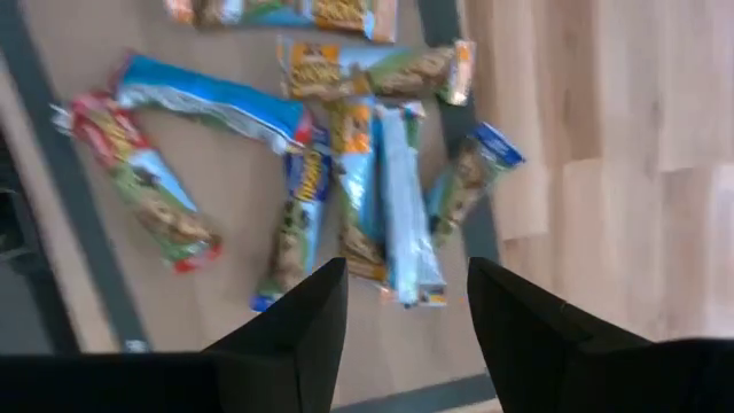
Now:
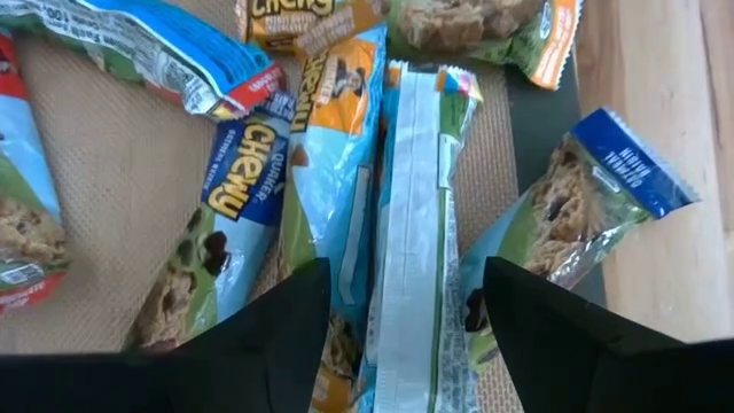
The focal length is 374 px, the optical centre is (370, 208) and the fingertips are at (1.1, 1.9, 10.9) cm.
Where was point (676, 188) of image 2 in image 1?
[519, 155]
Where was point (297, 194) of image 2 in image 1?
[343, 188]
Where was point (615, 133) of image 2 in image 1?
[491, 134]
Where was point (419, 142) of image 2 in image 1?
[398, 153]
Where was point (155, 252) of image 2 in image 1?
[259, 222]
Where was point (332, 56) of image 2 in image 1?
[348, 114]
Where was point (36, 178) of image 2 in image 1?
[179, 194]
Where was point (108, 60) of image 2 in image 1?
[203, 119]
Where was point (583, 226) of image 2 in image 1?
[478, 181]
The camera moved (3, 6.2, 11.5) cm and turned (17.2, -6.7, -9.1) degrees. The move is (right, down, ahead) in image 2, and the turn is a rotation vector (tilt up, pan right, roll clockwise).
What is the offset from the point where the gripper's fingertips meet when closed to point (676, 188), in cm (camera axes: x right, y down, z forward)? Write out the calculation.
Match in image 1: (519, 155)
Lens distortion: small
Without the rotation = (519, 155) rotated by (-17.2, 6.7, 9.1) degrees = (573, 298)
Disparity in y = 298 - 188 = 110 px
Pixels from centre = 298 - 208 = 90 px
Depth = (focal length × move down - pixels from centre × move ahead) / disparity = (374 × 6.2 - 90 × 11.5) / 110 = (2318.8 - 1035) / 110 = 1283.8 / 110 = 11.7 cm
Right of the camera = (x - centre x) × depth / focal length = (676 - 370) × 11.7 / 374 = 9.6 cm
Down from the camera = (y - centre y) × depth / focal length = (188 - 208) × 11.7 / 374 = -0.6 cm
Offset = (right, down, depth) - fingertips = (9.6, -0.6, 11.7) - (1.1, 1.9, 10.9) = (8.5, -2.5, 0.8) cm
Would the fingertips close on that exact spot? no
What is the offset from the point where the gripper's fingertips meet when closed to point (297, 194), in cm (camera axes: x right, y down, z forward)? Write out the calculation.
Match in image 1: (343, 188)
Lens distortion: small
Without the rotation = (343, 188) rotated by (-17.2, 6.7, 9.1) degrees = (381, 301)
Disparity in y = 301 - 194 = 107 px
Pixels from centre = 301 - 208 = 93 px
Depth = (focal length × move down - pixels from centre × move ahead) / disparity = (374 × 6.2 - 93 × 11.5) / 107 = (2318.8 - 1069.5) / 107 = 1249.3 / 107 = 11.7 cm
Right of the camera = (x - centre x) × depth / focal length = (297 - 370) × 11.7 / 374 = -2.3 cm
Down from the camera = (y - centre y) × depth / focal length = (194 - 208) × 11.7 / 374 = -0.4 cm
Offset = (right, down, depth) - fingertips = (-2.3, -0.4, 11.7) - (1.1, 1.9, 10.9) = (-3.4, -2.3, 0.8) cm
Would the fingertips close on that exact spot? no
